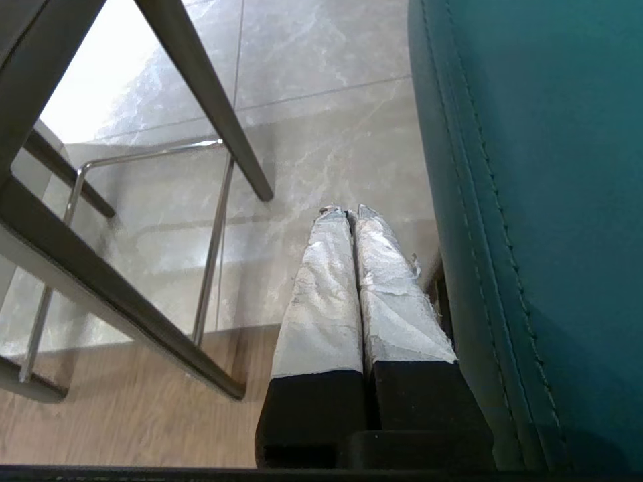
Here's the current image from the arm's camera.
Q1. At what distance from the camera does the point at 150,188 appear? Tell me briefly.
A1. 1.028 m or so.

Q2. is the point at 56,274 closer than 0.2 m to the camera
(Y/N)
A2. N.

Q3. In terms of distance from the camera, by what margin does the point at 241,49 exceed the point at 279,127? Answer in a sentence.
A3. My estimate is 0.195 m.

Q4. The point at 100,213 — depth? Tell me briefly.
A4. Maybe 0.990 m.

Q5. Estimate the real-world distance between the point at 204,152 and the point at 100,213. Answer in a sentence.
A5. It's about 0.279 m.

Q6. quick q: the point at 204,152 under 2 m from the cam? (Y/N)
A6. Y.

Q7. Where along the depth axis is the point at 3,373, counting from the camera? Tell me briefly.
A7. 0.699 m from the camera.

